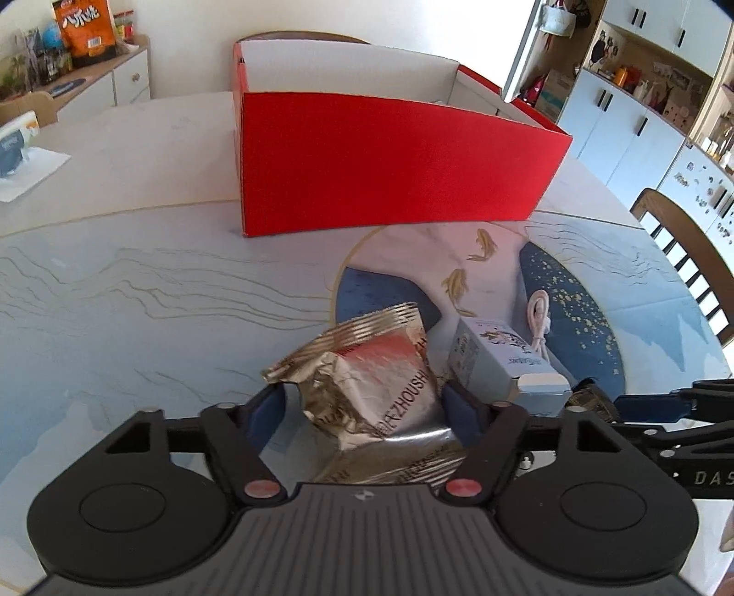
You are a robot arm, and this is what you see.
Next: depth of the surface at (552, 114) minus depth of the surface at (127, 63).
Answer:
The surface at (552, 114) is 1506 millimetres farther back.
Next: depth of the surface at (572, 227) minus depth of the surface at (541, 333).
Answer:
The surface at (572, 227) is 139 millimetres farther back.
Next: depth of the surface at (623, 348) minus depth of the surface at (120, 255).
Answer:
The surface at (623, 348) is 37 millimetres farther back.
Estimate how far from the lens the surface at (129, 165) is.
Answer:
I'd say 275 millimetres.
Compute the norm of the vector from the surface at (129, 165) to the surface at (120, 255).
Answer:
Estimated: 146 millimetres.
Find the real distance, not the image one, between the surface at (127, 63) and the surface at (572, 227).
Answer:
Straight line: 1048 millimetres.
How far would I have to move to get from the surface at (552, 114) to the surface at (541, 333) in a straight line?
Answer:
approx 2746 millimetres
